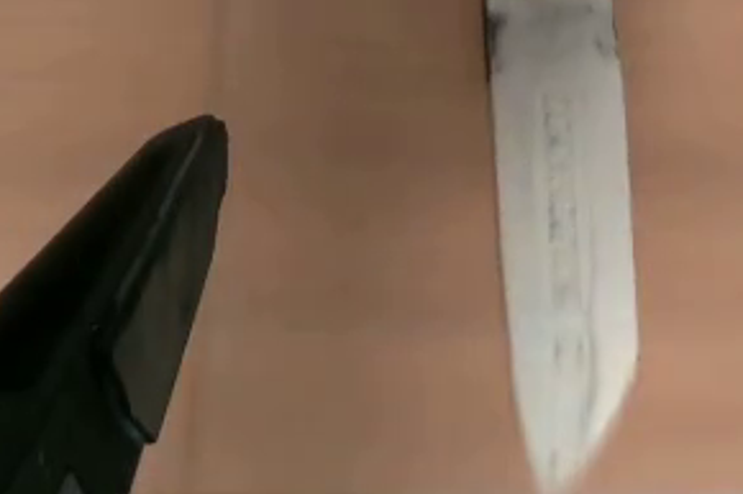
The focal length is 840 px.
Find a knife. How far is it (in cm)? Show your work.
Location: (564, 167)
Opposite edges: (493, 107), (624, 100)
Size in the image = sqrt((624 - 493)^2 + (107 - 100)^2) = 131 px
Real size: about 4.3 cm
Distance from the camera = focal length * real size / size in the image = 840 * 4.3 / 131 = 27.6 cm
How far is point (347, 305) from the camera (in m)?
0.269
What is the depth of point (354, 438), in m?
0.259
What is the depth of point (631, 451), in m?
0.258
